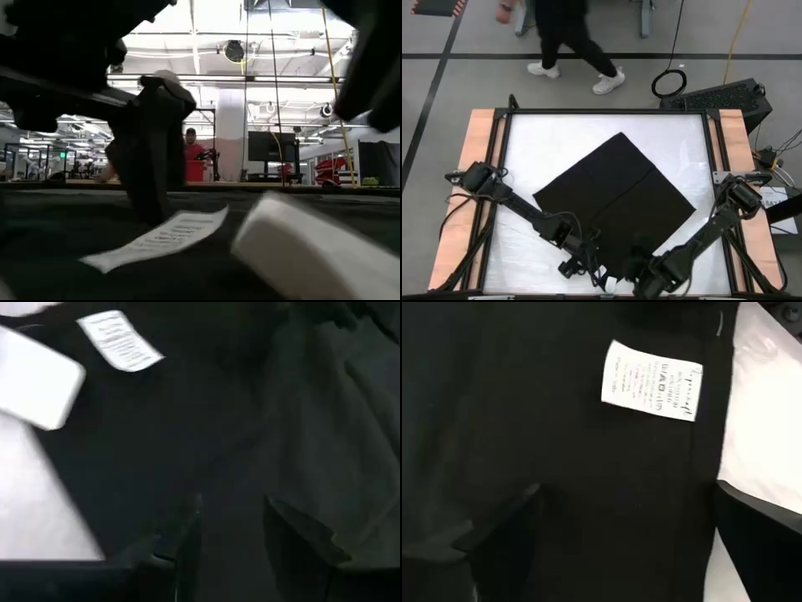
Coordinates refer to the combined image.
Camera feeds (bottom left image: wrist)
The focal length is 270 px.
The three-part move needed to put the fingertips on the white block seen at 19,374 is 11.0cm to the left, 4.6cm up and 5.1cm forward.
